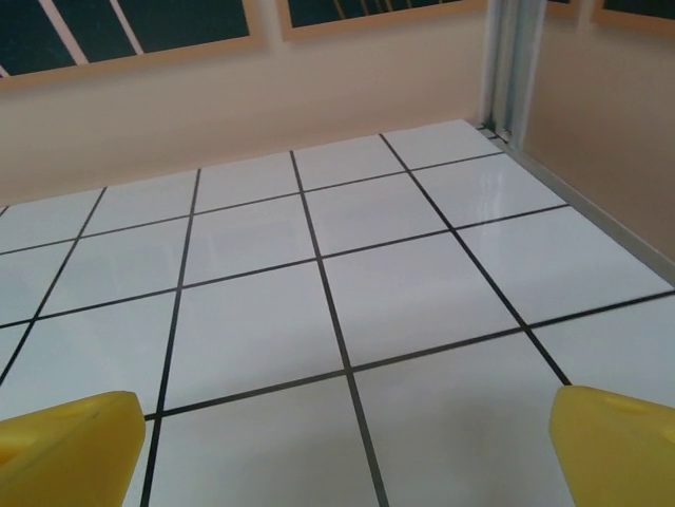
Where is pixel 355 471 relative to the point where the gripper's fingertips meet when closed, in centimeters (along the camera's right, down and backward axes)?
(0.6, 5.7, -8.5)

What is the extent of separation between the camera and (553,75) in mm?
411

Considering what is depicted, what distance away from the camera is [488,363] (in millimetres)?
212

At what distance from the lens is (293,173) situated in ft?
1.337

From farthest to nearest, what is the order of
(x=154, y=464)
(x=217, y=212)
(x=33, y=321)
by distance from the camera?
(x=217, y=212), (x=33, y=321), (x=154, y=464)

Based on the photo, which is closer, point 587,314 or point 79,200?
point 587,314

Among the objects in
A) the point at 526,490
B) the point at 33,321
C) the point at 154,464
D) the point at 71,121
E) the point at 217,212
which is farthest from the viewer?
the point at 71,121

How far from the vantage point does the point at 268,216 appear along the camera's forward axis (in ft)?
1.156

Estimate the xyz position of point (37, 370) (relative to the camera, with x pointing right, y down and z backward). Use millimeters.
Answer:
(-178, 67, -245)

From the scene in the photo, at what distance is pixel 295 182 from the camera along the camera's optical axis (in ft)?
1.290

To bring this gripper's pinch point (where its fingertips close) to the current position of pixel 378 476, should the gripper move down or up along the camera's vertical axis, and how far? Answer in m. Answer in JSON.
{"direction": "down", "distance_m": 0.058}

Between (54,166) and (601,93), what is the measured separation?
0.543 meters

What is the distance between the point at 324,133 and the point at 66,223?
27.8cm

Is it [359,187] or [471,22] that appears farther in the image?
[471,22]

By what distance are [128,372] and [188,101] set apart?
30.6 cm

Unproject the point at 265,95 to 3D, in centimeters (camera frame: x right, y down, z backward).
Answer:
(-7.7, -17.4, -44.6)

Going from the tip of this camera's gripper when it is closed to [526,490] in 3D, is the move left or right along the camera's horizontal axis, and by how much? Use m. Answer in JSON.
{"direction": "right", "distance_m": 0.073}

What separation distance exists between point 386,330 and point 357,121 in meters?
0.311

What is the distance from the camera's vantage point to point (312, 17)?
41.3 centimetres

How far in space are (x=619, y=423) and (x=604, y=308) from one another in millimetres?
188

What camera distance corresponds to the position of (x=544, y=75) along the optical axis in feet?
1.388

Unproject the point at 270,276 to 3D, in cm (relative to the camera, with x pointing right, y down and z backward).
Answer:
(-4.6, 1.3, -28.9)

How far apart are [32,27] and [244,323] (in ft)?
1.162

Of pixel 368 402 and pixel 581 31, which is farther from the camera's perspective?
pixel 581 31

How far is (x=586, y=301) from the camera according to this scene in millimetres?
237

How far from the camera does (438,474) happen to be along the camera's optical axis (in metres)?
0.173

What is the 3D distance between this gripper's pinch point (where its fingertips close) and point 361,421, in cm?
11.2
